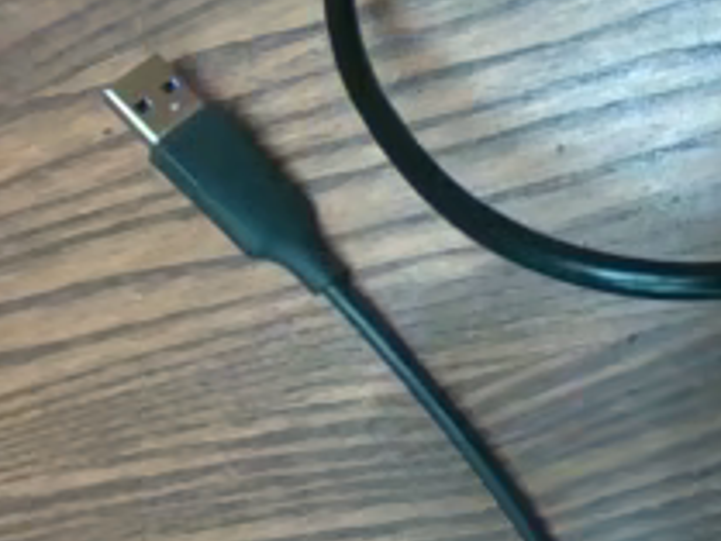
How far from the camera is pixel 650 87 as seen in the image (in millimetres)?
176

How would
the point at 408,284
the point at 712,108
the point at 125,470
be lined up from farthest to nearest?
the point at 125,470 > the point at 408,284 > the point at 712,108

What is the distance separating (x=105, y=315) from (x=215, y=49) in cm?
5.4

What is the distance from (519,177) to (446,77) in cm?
2.1

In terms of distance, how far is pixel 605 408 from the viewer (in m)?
0.184

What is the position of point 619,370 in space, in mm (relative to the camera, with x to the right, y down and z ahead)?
(43, 17, 182)

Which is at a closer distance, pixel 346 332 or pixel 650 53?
pixel 650 53

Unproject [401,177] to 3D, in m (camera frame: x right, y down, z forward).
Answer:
(0.008, -0.016, 0.192)

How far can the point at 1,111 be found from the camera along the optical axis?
0.219 metres

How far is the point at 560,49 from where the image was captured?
7.10 inches

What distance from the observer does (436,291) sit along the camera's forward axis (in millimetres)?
192

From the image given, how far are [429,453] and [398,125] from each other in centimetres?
5.7

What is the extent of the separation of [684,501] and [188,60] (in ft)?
0.379

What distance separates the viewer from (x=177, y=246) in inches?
8.23

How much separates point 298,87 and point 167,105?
25mm

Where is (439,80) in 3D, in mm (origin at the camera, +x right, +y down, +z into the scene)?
(14, -32, 188)

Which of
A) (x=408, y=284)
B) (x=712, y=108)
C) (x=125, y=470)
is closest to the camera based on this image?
(x=712, y=108)

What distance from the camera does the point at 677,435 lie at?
180mm

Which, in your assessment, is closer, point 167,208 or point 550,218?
point 550,218

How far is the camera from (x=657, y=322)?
0.179 meters

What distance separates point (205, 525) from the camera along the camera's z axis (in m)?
0.214

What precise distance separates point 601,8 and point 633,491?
0.079 meters
